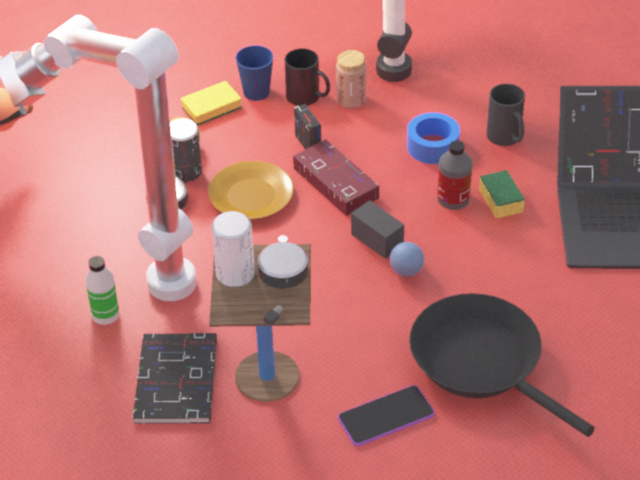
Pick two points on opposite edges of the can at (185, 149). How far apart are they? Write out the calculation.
Real span ≈ 13.3 cm
Edges: (183, 119), (189, 181)
Span in the image = √((189 − 183)² + (181 − 119)²) = 62 px
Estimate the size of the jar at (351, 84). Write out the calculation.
Real span ≈ 12.5 cm
Edges: (351, 50), (351, 107)
Span in the image = 107 − 50 = 57 px
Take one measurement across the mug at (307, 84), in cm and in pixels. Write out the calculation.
Real span ≈ 12.3 cm
Edges: (306, 48), (308, 105)
Span in the image = √((308 − 306)² + (105 − 48)²) = 57 px
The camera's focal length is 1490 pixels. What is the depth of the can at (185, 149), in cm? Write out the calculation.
Distance from the camera = focal length × real span ÷ span in the image = 1490 × 13.3 ÷ 62 = 319.6 cm
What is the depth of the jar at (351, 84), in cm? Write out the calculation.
Distance from the camera = focal length × real span ÷ span in the image = 1490 × 12.5 ÷ 57 = 326.8 cm
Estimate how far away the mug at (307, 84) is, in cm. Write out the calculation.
Distance from the camera = focal length × real span ÷ span in the image = 1490 × 12.3 ÷ 57 = 321.5 cm
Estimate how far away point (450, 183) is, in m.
2.972
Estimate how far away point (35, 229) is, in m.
3.002
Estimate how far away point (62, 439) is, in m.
2.627
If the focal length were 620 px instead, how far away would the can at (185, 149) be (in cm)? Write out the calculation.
Distance from the camera = focal length × real span ÷ span in the image = 620 × 13.3 ÷ 62 = 133.0 cm
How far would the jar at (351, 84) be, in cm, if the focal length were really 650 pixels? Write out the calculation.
Distance from the camera = focal length × real span ÷ span in the image = 650 × 12.5 ÷ 57 = 142.5 cm
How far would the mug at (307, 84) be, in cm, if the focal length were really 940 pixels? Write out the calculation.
Distance from the camera = focal length × real span ÷ span in the image = 940 × 12.3 ÷ 57 = 202.8 cm
